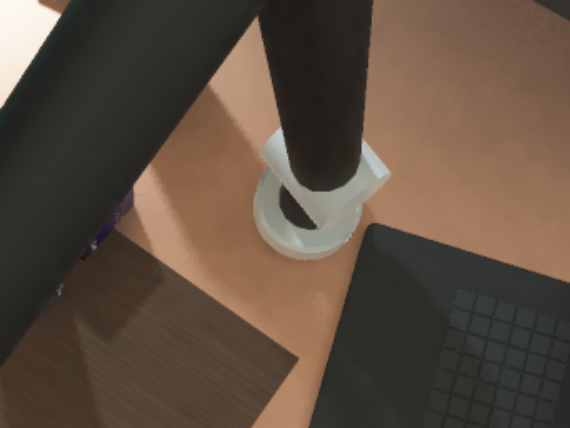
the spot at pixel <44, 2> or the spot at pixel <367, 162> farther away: The spot at pixel <44, 2>.
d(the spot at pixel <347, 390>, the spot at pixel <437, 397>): 8cm.
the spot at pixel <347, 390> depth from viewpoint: 106cm.
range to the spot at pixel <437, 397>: 107cm.
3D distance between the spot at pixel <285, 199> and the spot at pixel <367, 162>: 11cm.
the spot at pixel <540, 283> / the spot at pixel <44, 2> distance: 52cm.
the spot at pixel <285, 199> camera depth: 104cm.
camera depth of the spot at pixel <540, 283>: 110cm.
